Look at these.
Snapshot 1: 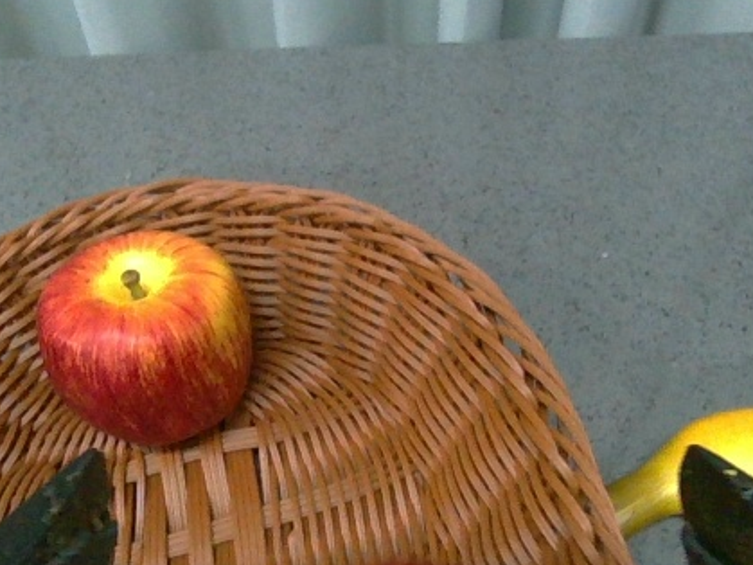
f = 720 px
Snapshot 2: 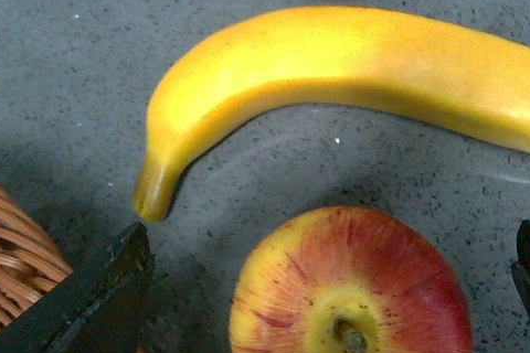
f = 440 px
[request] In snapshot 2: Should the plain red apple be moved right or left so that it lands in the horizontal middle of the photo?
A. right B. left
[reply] B
